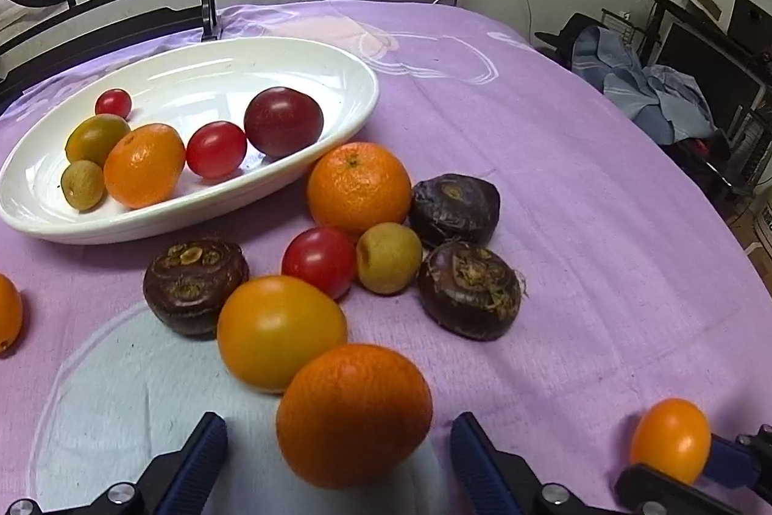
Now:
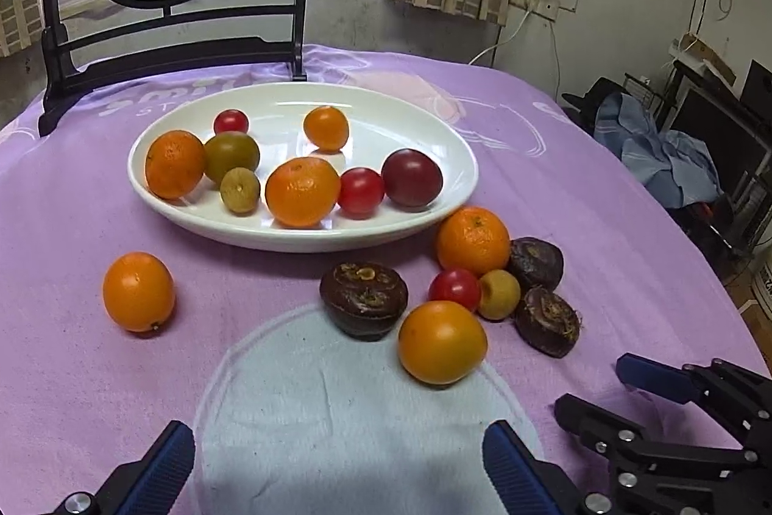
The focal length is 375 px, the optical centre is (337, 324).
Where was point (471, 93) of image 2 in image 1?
[410, 27]
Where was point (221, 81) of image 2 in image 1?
[134, 60]
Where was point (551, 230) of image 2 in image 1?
[494, 162]
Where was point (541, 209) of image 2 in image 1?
[482, 141]
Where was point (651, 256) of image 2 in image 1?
[634, 190]
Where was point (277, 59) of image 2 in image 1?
[191, 26]
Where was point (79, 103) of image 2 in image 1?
[7, 111]
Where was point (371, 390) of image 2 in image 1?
[199, 406]
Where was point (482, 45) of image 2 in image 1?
out of view
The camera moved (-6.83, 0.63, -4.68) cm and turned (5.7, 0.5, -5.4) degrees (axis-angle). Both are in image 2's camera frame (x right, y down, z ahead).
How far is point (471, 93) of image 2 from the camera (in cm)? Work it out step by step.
In image 1: (410, 27)
Lens distortion: too large to triangulate
Depth ≈ 42.3 cm
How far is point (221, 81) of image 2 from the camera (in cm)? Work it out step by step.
In image 1: (134, 60)
Lens distortion: too large to triangulate
Depth ≈ 38.9 cm
